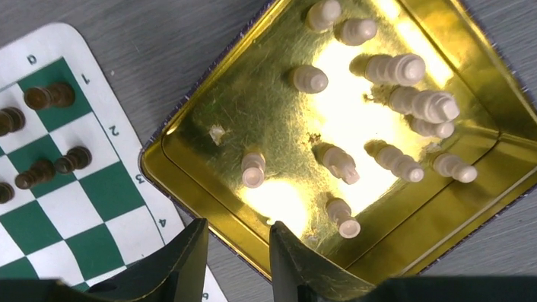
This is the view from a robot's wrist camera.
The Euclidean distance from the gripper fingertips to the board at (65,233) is 170 mm.
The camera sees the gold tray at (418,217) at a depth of 235 mm.
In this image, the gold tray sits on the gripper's right.
